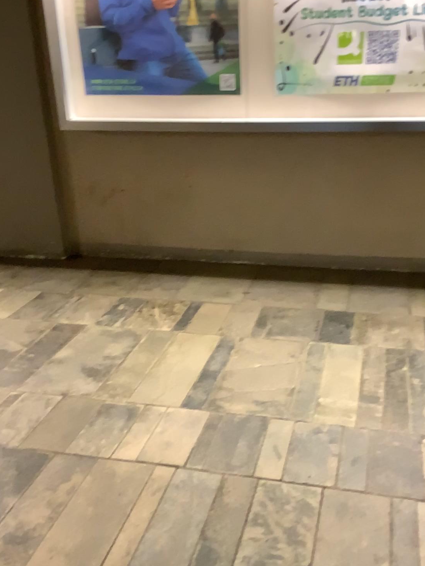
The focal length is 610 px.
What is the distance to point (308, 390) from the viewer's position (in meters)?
2.17

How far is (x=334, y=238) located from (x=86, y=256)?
4.78 feet

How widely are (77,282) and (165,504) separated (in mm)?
1848

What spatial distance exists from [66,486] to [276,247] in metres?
1.97

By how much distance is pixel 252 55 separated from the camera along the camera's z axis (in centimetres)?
301

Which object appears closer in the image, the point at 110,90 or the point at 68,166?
the point at 110,90

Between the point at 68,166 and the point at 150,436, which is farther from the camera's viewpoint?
the point at 68,166

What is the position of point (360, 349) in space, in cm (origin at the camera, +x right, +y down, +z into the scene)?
(60, 27, 245)

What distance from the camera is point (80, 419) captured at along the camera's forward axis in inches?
81.0

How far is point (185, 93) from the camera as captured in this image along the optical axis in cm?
318

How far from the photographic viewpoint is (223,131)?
3211 mm

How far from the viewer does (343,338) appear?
100 inches

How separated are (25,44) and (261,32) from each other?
4.10 ft

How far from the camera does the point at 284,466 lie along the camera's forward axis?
178cm

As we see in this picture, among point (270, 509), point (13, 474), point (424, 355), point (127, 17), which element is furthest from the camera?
point (127, 17)

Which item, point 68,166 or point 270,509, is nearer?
point 270,509

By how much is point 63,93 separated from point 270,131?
1146mm

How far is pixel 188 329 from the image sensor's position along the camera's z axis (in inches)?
106

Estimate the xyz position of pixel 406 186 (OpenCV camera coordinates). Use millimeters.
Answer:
(984, -487, 3088)

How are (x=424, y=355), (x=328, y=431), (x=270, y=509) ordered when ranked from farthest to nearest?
(x=424, y=355)
(x=328, y=431)
(x=270, y=509)

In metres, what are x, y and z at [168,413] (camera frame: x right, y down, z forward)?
(-0.15, 0.44, 2.07)

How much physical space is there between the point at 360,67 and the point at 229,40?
2.12 ft

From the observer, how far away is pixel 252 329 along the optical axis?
8.74ft
